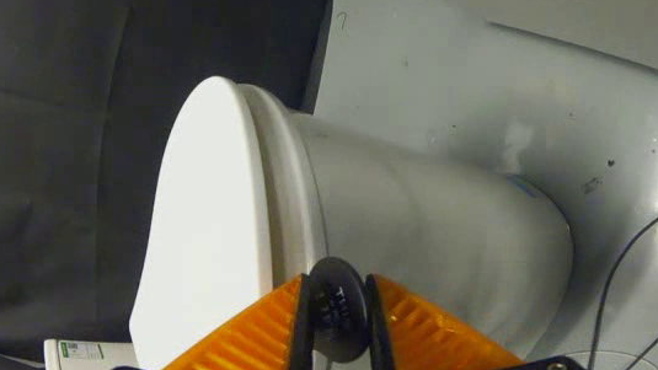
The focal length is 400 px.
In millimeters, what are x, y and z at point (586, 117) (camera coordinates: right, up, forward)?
(305, 78, 404)

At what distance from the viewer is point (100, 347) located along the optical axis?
0.446 meters

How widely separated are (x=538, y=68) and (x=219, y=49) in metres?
0.767

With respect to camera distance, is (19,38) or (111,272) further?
(111,272)

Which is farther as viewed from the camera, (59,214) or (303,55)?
(303,55)

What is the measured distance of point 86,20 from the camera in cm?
73.6

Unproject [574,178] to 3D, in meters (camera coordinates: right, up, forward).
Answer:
(0.294, -0.005, 0.423)

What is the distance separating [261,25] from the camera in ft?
3.185

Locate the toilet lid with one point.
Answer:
(201, 207)

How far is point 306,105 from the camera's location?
1118mm

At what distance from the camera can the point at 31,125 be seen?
2.453ft

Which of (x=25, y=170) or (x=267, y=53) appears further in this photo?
(x=267, y=53)

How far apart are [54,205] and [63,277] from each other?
0.775ft

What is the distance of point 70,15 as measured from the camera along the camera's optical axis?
0.710 metres

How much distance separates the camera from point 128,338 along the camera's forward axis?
104.1cm

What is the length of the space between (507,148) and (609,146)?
0.473 ft

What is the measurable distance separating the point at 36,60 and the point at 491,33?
0.935 m

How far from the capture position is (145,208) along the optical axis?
3.169 ft
